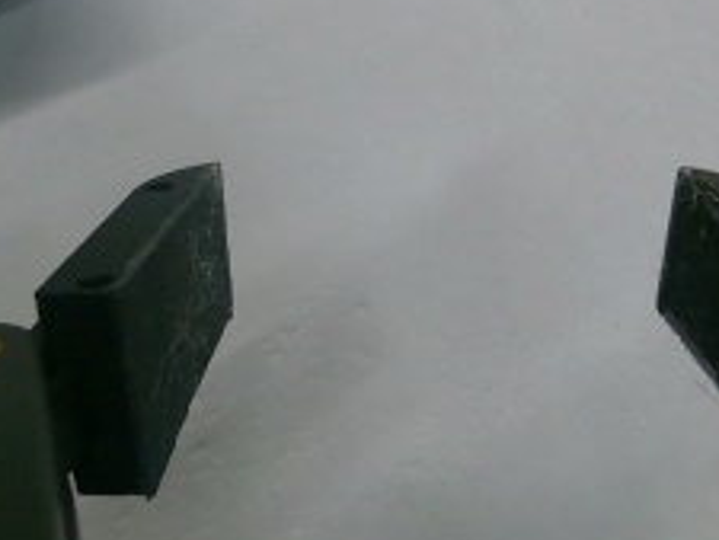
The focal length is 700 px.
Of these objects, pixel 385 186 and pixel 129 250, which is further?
pixel 385 186

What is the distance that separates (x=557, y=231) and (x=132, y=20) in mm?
112

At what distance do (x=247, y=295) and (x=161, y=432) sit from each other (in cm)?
6.1

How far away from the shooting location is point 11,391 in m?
0.07

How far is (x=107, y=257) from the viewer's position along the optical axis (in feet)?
0.26

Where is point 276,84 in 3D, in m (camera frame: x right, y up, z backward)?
(-0.019, 0.044, -0.163)

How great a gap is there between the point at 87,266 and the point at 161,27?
0.10m

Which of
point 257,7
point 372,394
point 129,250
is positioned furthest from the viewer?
point 257,7

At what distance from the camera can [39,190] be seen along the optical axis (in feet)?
0.48

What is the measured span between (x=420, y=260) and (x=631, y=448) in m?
0.06

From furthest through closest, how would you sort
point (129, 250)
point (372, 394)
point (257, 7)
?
point (257, 7)
point (372, 394)
point (129, 250)

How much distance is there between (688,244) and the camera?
97 millimetres

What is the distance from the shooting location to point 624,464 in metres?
0.14

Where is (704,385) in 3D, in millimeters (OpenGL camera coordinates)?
(76, -25, -149)

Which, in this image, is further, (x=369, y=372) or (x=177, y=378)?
(x=369, y=372)

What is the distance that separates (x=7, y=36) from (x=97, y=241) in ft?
0.33

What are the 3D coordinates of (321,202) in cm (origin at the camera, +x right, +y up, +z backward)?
(-0.8, 1.5, -15.3)

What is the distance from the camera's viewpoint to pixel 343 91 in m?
0.17

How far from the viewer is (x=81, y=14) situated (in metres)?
0.16

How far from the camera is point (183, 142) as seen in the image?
15.4cm

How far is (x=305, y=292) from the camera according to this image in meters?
0.14

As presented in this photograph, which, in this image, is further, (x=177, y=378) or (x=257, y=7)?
(x=257, y=7)

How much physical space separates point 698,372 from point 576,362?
0.03 metres
